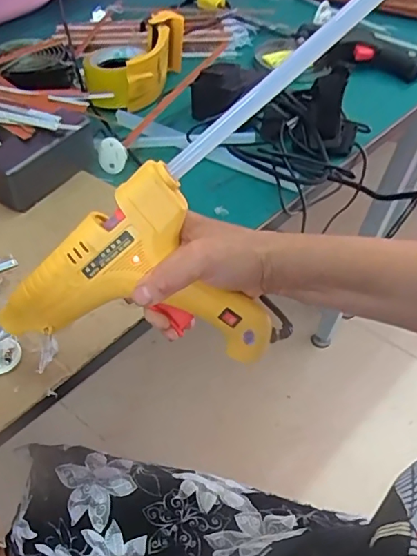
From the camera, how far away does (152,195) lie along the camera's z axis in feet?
1.059

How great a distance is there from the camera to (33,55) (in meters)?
0.741

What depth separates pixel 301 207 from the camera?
2.048ft

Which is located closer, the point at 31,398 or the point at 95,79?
the point at 31,398

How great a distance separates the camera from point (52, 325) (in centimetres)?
35.6

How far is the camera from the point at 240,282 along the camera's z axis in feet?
1.147

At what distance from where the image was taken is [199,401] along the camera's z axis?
1.269 m

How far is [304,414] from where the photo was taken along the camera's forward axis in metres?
1.318

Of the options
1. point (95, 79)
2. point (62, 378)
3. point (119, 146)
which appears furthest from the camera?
point (95, 79)

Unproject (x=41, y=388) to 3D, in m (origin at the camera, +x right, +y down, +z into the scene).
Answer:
(-0.137, 0.090, 0.368)

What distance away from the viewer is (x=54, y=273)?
0.338m

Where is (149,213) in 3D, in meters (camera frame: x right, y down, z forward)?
(-0.041, -0.038, 0.326)

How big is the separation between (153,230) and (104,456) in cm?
30.9

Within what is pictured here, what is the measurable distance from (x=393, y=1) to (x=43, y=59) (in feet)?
2.079

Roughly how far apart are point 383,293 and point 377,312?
0.014m

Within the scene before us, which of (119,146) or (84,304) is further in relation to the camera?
(119,146)

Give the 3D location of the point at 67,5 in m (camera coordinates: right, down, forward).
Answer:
(-0.293, -0.514, 1.058)

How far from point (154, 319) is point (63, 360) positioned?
0.097 meters

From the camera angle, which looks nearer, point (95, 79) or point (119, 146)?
point (119, 146)

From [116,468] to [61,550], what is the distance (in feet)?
0.403

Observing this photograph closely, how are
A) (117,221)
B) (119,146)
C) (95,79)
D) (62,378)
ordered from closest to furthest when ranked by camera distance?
(117,221) < (62,378) < (119,146) < (95,79)

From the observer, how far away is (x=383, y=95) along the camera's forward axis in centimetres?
87.8

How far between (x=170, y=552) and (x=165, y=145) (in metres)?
0.484
